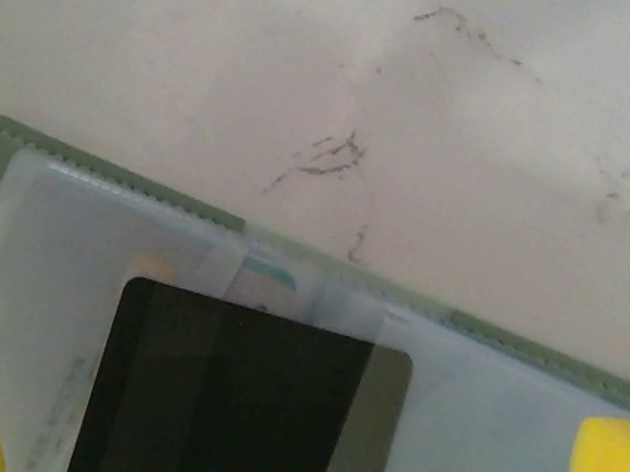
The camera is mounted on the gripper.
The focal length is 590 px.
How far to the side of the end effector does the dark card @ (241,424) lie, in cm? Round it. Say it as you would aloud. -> Left one centimetre
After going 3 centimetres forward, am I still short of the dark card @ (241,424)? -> No
